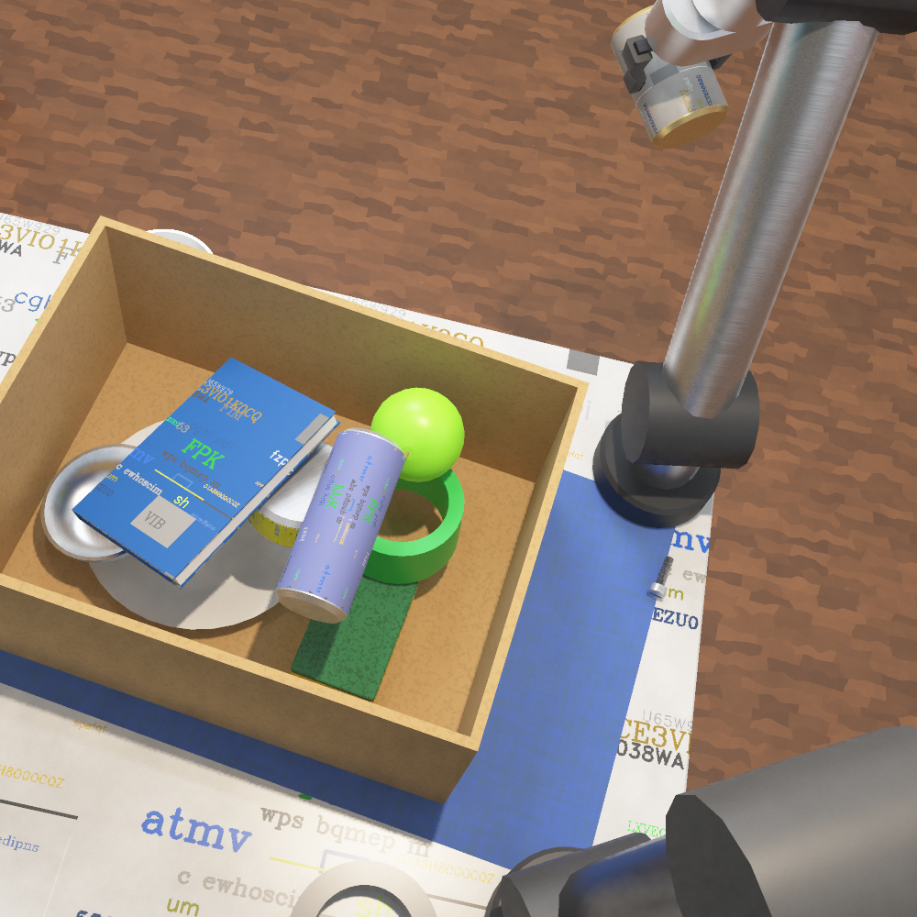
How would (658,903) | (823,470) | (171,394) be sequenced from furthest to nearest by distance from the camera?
(823,470), (171,394), (658,903)

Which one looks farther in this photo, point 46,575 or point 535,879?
point 46,575

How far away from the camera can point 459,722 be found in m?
0.96

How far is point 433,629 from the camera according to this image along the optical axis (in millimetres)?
994

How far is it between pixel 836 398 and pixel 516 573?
1.39m

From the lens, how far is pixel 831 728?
6.011 feet

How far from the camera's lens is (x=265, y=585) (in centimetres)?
97.7

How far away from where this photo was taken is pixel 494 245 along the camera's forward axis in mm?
2164

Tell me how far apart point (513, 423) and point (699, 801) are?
0.55 meters

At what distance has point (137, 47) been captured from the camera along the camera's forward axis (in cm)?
225.8

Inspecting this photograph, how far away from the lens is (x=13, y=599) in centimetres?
80.8

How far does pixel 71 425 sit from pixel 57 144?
4.254ft

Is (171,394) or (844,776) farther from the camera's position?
(171,394)

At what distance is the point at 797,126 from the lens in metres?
0.78

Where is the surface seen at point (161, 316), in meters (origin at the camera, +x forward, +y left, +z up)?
(1.020, 0.251, 0.120)

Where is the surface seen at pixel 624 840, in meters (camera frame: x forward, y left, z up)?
(0.820, -0.113, -0.260)

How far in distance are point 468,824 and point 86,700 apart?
1.016 feet

